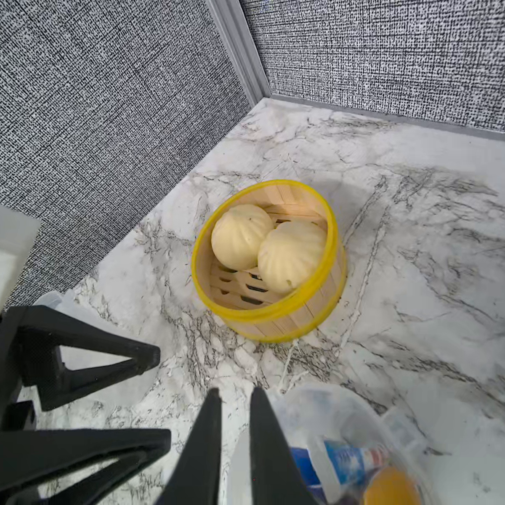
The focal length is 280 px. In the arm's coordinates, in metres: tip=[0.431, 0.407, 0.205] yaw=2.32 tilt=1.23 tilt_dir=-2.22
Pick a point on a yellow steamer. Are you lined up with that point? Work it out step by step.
Yellow steamer: pixel (278, 314)
Going straight down, the gripper lands at: (341, 468)
Gap right in the image ~ -0.020 m
Gap up in the image ~ 0.099 m
Image right, in the arm's axes = (cos(yaw), sin(yaw)) = (cos(2.32), sin(2.32)) = (-0.681, 0.732)
Image up, in the arm's axes = (-sin(yaw), cos(yaw)) = (-0.732, -0.681)
Move = gap right * image right + gap up * image up = -0.020 * (-0.681, 0.732) + 0.099 * (-0.732, -0.681) = (-0.059, -0.082) m
Target = tip + move = (0.431, 0.407) + (-0.059, -0.082) = (0.372, 0.325) m
Distance to move = sqrt((-0.059)**2 + (-0.082)**2) = 0.101 m
Lined up (within 0.02 m)? 0.101 >= 0.02, so no
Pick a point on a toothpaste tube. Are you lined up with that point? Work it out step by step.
Toothpaste tube: pixel (349, 459)
Going straight down, the gripper lands at: (341, 468)
Gap right in the image ~ 0.025 m
Gap up in the image ~ -0.008 m, ignoring height (the point only appears above the landing spot because of the viewpoint)
Image right, in the arm's axes = (cos(yaw), sin(yaw)) = (cos(2.32), sin(2.32)) = (-0.681, 0.732)
Image up, in the arm's axes = (-sin(yaw), cos(yaw)) = (-0.732, -0.681)
Move = gap right * image right + gap up * image up = 0.025 * (-0.681, 0.732) + (-0.008) * (-0.732, -0.681) = (-0.011, 0.024) m
Target = tip + move = (0.431, 0.407) + (-0.011, 0.024) = (0.420, 0.431) m
Distance to move = sqrt((-0.011)**2 + 0.024**2) = 0.026 m
Lined up (within 0.02 m)? 0.026 >= 0.02, so no
